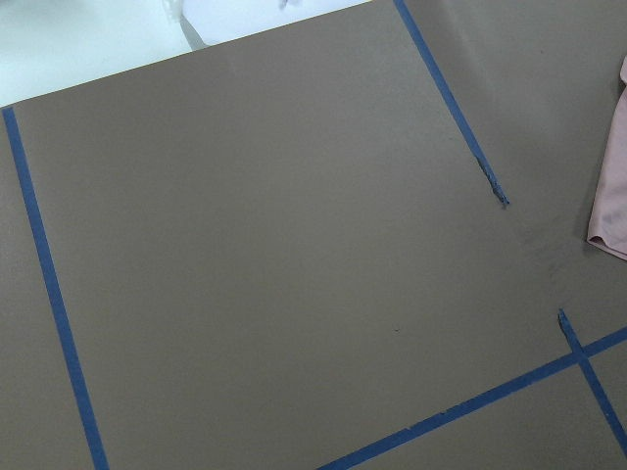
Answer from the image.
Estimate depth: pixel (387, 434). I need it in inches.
Approximately 14.7 inches
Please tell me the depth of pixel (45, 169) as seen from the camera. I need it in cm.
Approximately 40.8 centimeters
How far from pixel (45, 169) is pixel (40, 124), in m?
Approximately 0.045 meters
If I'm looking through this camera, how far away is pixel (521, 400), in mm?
Approximately 388 millimeters
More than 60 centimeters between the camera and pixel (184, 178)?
No
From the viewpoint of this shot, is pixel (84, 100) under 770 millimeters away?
Yes
